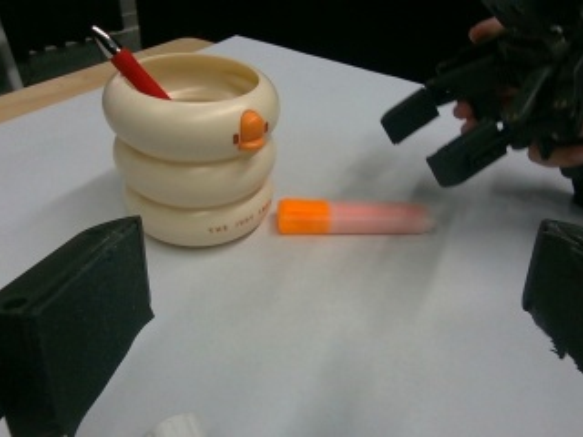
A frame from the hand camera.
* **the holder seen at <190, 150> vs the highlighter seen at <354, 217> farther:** the highlighter
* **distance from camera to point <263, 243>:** 10.8 inches
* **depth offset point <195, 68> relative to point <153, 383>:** 3.1 inches
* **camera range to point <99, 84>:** 19.3 inches
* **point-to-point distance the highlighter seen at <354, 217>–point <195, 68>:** 5.9 inches
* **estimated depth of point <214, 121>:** 8.1 inches
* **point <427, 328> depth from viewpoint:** 9.1 inches
